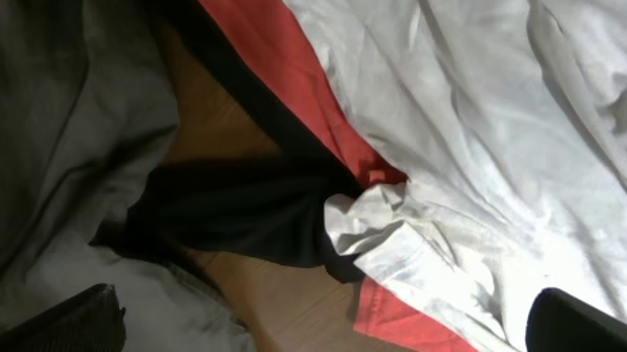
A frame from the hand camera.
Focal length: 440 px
Estimate the distance from the camera to the surface at 493,76. I need it in centimeters. No need to be exact. Number only.

20

Tell me the distance from the viewpoint to the surface at 136,349. I need it in centimeters. No need to be exact. Number only.

37

whats closer to the camera the surface at 88,324 or the surface at 161,27

surface at 88,324

In this picture, how far from the camera is the surface at 370,209? I need it in centimeters. No need to be exact. Number only.

24

Depth reading at the surface at 217,34? I need it in centimeters. No need to be exact. Number only.

26

How far from the camera would you say the surface at 107,60 is? I need it in centimeters. No need to be exact. Number only.

28

